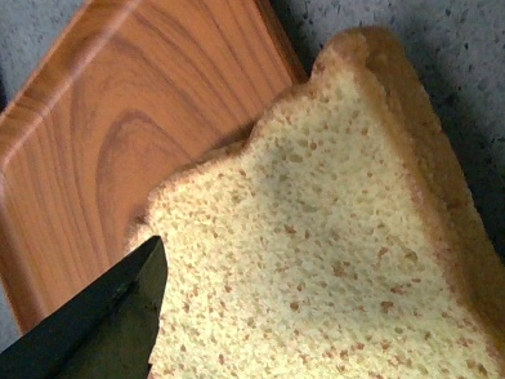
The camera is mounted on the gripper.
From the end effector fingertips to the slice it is 22 millimeters.
